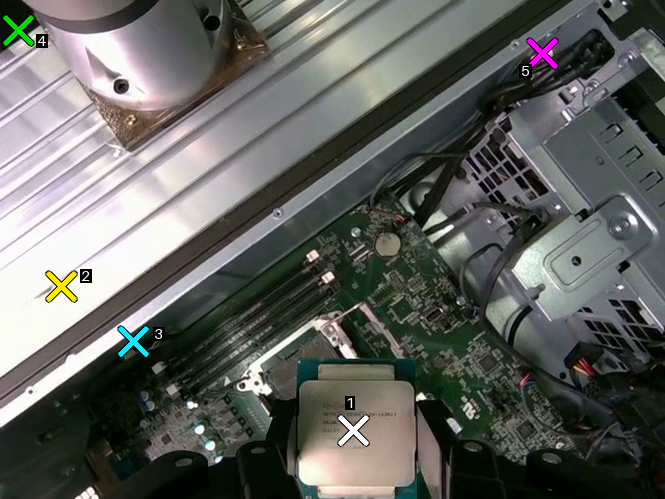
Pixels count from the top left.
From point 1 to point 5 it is 9.6 inches.
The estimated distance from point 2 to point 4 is 9.6 inches.
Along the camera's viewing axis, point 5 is 9.7 inches out.
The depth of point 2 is 14.4 inches.
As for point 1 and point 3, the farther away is point 3.
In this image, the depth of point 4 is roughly 15.0 inches.
